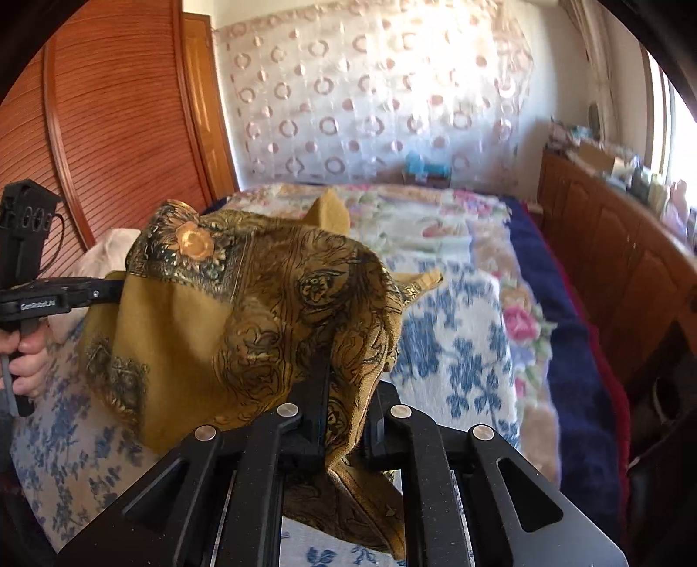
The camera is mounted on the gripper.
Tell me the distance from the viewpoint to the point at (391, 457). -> 2.4 inches
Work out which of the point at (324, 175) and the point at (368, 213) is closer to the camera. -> The point at (368, 213)
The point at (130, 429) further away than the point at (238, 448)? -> Yep
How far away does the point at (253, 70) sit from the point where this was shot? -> 58.0 inches
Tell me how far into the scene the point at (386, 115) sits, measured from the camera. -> 61.5 inches
